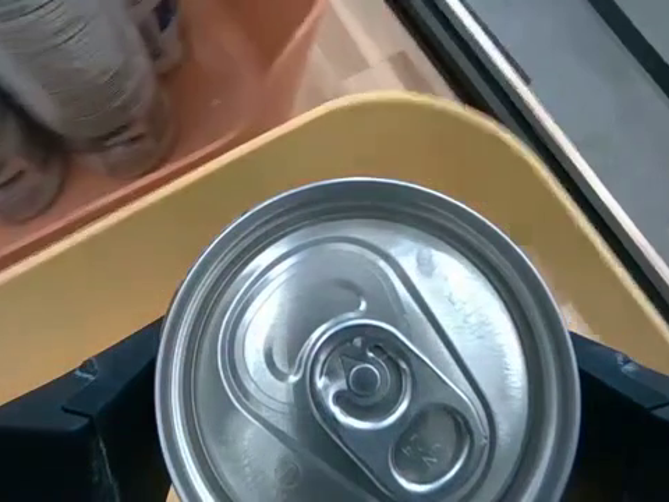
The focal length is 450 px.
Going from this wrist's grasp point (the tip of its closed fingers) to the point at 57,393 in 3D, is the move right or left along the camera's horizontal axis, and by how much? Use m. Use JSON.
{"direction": "left", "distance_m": 0.043}

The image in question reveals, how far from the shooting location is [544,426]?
65 mm

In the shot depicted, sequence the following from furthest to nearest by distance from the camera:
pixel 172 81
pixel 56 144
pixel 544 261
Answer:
pixel 172 81
pixel 56 144
pixel 544 261

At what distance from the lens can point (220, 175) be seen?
0.129m

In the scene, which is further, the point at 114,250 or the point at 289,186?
the point at 289,186

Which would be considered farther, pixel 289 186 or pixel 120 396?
pixel 289 186

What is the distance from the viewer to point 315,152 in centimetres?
14.3

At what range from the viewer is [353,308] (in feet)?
0.228

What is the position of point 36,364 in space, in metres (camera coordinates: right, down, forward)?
(-0.112, 0.043, 0.162)

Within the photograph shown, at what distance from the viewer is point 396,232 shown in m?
0.073

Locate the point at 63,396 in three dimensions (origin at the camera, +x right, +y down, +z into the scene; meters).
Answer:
(-0.038, 0.020, 0.061)

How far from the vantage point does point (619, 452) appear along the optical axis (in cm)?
6.6

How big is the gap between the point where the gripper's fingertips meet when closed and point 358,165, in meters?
0.066

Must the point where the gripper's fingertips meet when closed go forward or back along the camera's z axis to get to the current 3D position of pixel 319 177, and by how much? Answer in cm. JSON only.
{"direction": "forward", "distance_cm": 4.3}

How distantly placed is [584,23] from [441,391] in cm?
156.1

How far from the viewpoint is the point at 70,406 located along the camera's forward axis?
0.190ft

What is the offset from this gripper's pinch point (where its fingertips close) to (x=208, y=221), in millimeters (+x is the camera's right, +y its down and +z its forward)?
(-44, -28, 33)

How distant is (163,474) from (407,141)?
116 millimetres

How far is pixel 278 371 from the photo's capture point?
0.216 feet

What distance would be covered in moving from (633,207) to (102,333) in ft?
4.209

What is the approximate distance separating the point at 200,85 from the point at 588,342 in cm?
24.0

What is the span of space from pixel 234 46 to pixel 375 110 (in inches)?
6.27

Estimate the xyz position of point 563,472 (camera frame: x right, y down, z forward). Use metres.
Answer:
(0.032, 0.030, 0.064)

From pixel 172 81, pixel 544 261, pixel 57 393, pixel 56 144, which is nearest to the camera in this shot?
pixel 57 393

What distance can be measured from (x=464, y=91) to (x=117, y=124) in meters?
0.190

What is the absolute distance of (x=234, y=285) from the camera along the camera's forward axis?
0.069 m

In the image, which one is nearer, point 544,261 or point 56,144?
point 544,261
